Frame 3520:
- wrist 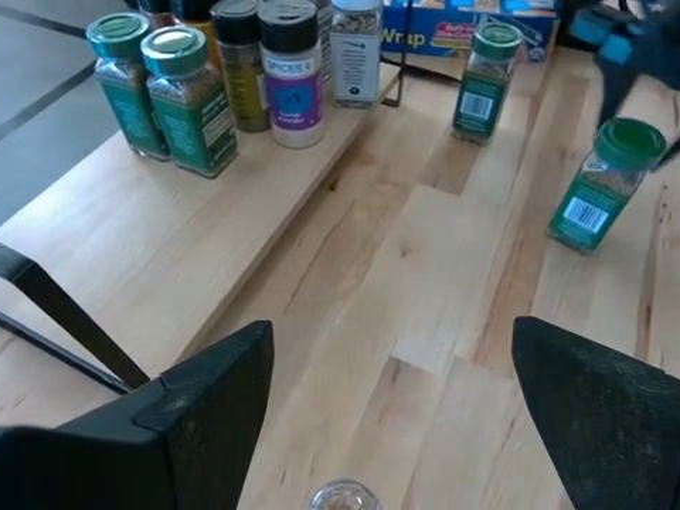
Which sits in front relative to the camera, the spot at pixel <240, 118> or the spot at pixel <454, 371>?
Of the spot at pixel <454, 371> and the spot at pixel <240, 118>, the one nearer the lens is the spot at pixel <454, 371>.

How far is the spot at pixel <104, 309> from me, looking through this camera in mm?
Measured from the camera, the spot at pixel <104, 309> is 312mm away.

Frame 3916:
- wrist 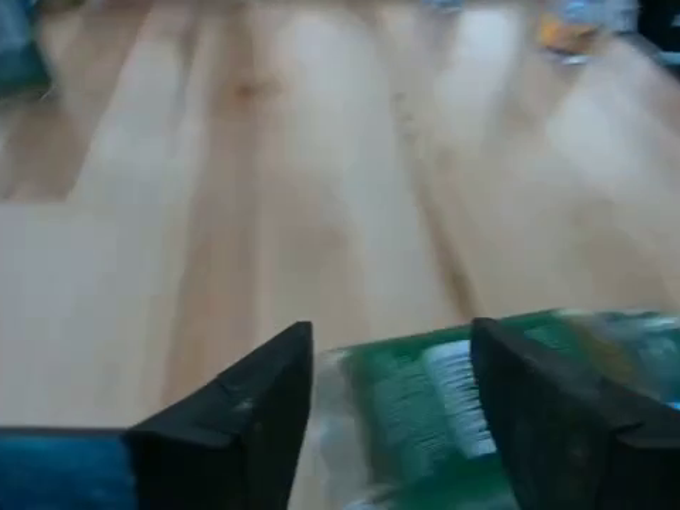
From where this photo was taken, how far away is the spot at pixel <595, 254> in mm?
Relative to the camera, the spot at pixel <595, 254> sits at a depth of 214mm.

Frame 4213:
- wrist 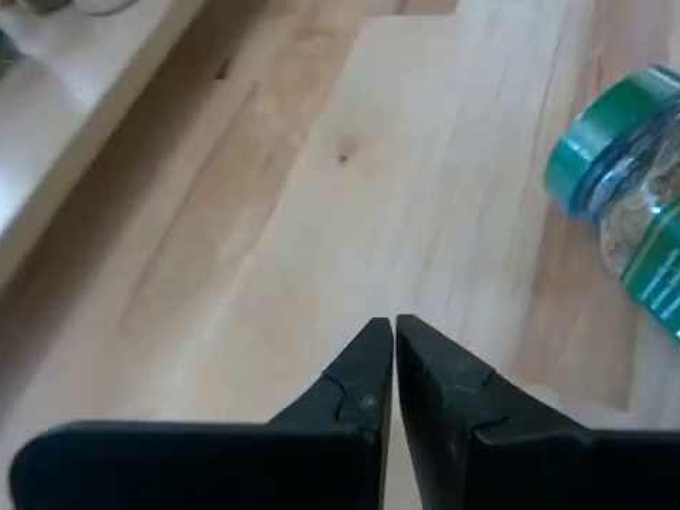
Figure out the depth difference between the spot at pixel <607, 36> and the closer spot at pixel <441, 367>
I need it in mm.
The camera's distance to the spot at pixel <607, 36> is greater than its distance to the spot at pixel <441, 367> by 103mm.

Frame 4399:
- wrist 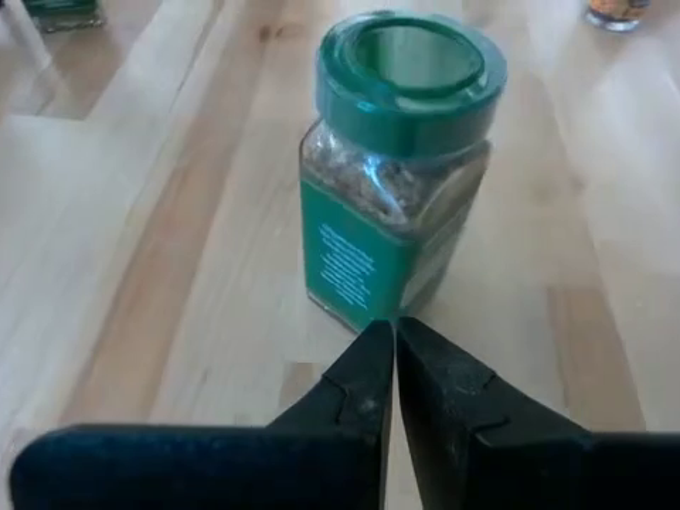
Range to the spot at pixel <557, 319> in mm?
From the viewpoint of this photo, the spot at pixel <557, 319> is 189mm away.

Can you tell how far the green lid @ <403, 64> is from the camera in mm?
The camera is separated from the green lid @ <403, 64> by 116mm.

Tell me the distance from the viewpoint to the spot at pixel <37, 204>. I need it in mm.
Relative to the camera, the spot at pixel <37, 204> sits at a depth of 215mm.

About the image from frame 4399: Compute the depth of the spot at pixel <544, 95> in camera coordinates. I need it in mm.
The photo places the spot at pixel <544, 95> at a depth of 283mm.

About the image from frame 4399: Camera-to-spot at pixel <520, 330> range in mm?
The spot at pixel <520, 330> appears at a camera distance of 186mm.

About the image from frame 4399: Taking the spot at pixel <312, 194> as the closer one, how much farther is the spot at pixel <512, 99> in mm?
How much farther the spot at pixel <512, 99> is than the spot at pixel <312, 194> from the camera: 148mm.

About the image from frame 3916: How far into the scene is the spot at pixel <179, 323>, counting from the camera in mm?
The spot at pixel <179, 323> appears at a camera distance of 172mm.

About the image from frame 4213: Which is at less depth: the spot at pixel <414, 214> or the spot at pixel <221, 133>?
Weighing the spot at pixel <414, 214> against the spot at pixel <221, 133> for camera distance, the nearer is the spot at pixel <414, 214>.

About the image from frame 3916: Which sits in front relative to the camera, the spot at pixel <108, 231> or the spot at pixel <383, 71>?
Out of the spot at pixel <108, 231> and the spot at pixel <383, 71>, closest to the camera is the spot at pixel <108, 231>.

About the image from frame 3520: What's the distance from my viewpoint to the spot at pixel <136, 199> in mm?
As far as I can tell, the spot at pixel <136, 199> is 376mm from the camera.

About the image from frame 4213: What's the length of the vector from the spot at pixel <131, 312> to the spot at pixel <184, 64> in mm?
Measured in 3D, the distance from the spot at pixel <131, 312> to the spot at pixel <184, 64> is 151mm.

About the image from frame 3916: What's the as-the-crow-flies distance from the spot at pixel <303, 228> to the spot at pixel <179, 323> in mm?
The spot at pixel <303, 228> and the spot at pixel <179, 323> are 70mm apart.

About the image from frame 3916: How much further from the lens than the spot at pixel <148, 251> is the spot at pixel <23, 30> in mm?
Measured from the camera, the spot at pixel <23, 30> sits behind the spot at pixel <148, 251> by 49mm.

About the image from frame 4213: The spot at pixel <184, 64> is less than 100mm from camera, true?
no

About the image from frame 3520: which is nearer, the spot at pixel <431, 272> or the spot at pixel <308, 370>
Of the spot at pixel <431, 272> and the spot at pixel <308, 370>, the lower depth value goes to the spot at pixel <308, 370>.

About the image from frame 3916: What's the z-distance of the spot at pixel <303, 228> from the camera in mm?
The camera is separated from the spot at pixel <303, 228> by 213mm.

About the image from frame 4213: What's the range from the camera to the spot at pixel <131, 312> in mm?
Relative to the camera, the spot at pixel <131, 312> sits at a depth of 183mm.

